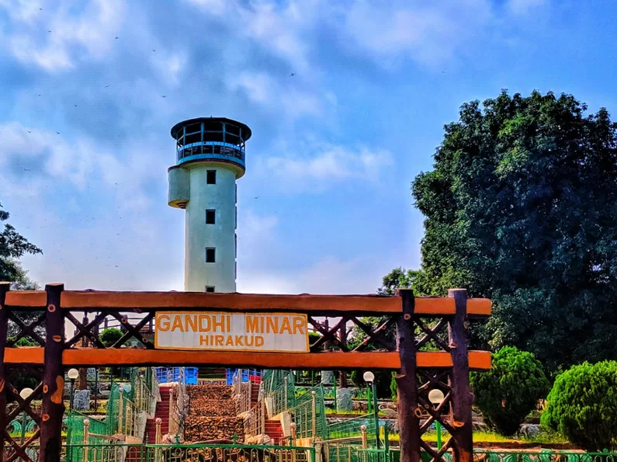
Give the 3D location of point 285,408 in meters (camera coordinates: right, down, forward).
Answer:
(-0.69, 5.19, 20.99)

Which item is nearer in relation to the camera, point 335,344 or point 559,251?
point 335,344

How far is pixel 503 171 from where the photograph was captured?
105 ft

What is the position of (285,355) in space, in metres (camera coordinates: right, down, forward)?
(-0.32, 1.67, 9.72)

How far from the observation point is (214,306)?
969 centimetres

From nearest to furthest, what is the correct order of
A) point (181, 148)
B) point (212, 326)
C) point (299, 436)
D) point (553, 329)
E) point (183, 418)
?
point (212, 326), point (299, 436), point (183, 418), point (553, 329), point (181, 148)

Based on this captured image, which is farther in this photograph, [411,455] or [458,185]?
[458,185]

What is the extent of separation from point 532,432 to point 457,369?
17388 mm

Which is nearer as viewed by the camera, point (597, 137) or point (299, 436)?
point (299, 436)

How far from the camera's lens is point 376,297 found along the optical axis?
10114 millimetres

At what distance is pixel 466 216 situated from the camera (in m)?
33.2

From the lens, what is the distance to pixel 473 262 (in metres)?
32.6

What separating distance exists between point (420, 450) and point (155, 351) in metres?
3.89

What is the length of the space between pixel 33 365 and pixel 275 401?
44.3 feet

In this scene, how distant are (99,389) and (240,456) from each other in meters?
20.7

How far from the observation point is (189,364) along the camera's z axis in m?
9.35

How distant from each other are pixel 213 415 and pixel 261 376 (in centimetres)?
355

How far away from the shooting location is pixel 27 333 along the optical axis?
30.9 feet

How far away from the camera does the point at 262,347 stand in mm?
9725

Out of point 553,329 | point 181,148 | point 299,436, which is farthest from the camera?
point 181,148

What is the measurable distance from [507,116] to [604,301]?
929 centimetres

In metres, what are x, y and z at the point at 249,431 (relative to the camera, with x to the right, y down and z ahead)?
(-1.82, 6.18, 22.05)

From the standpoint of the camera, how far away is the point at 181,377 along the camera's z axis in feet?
90.2
